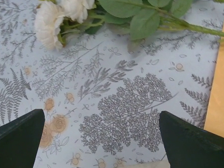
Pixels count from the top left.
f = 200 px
1. Please report the distance between the lens and the spot at 142,0.
24.1 cm
2. Camera distance of the spot at 121,98?
29.0 cm
3. What's the z-distance of the spot at 65,14 from the camera?
27.8 cm
